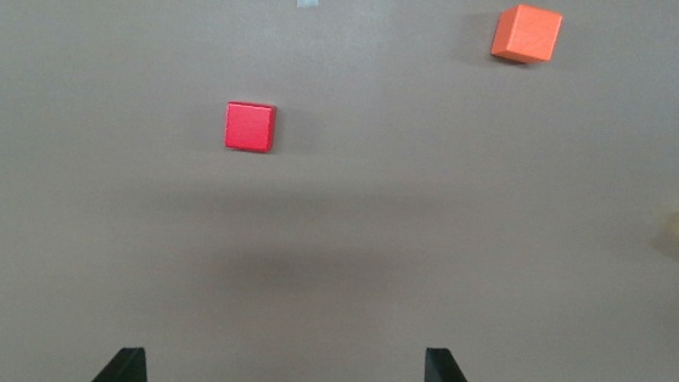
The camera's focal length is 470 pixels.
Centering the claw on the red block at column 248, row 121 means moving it 63 mm left and 96 mm up.
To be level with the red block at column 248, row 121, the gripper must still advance 356 mm.
